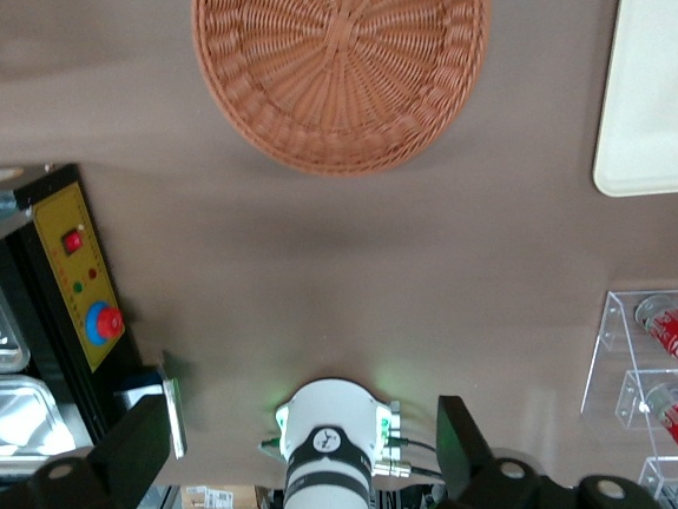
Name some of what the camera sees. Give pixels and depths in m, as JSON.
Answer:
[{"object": "basket", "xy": [340, 61], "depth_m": 0.503}, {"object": "tray", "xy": [667, 97], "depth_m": 0.512}]

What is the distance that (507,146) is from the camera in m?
0.55

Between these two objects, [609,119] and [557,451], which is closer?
[609,119]

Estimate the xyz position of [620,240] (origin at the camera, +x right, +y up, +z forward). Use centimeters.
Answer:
(37.0, 1.8, 59.5)

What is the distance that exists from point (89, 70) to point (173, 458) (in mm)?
662

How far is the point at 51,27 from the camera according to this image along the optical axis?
20.26 inches

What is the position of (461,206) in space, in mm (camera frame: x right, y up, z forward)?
(157, 61, 585)

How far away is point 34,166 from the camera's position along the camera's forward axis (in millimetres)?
569

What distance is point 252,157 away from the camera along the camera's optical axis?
57.0 centimetres

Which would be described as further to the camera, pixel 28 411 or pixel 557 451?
pixel 557 451

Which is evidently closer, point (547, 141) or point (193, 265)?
point (547, 141)

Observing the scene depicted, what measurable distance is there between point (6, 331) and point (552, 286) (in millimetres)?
730

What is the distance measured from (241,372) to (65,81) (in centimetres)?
46.9

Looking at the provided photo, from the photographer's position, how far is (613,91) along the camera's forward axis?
1.677ft

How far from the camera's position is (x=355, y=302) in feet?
2.16

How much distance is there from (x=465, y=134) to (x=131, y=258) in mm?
478

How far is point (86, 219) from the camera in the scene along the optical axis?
0.59 meters

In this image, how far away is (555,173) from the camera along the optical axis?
56.0 centimetres
